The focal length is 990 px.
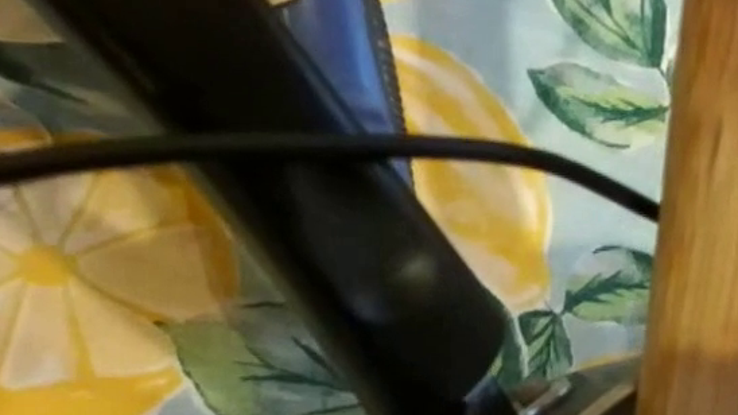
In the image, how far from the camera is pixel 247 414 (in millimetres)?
234

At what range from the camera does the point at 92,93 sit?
0.797 feet

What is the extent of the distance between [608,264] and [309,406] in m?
0.091

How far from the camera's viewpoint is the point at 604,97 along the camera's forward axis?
277 millimetres

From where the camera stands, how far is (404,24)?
0.872 ft

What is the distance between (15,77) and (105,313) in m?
0.055

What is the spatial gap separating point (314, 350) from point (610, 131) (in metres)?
0.104

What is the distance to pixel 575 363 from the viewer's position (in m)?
0.258

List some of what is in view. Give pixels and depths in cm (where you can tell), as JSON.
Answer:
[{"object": "wooden spoon", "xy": [727, 192], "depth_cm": 14.0}, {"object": "black cable", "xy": [498, 155]}]

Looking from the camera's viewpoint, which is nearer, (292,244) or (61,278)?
(292,244)

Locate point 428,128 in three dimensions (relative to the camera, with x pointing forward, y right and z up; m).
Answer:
(0.261, 0.016, 0.020)

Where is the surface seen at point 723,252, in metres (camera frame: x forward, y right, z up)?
(0.143, 0.053, -0.006)

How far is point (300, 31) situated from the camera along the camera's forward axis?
8.84 inches

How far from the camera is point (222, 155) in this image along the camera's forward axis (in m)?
0.141

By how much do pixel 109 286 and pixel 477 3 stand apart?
119 mm

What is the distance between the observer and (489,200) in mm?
262

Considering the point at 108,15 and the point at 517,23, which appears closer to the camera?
the point at 108,15

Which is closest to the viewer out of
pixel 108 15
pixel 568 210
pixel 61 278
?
pixel 108 15
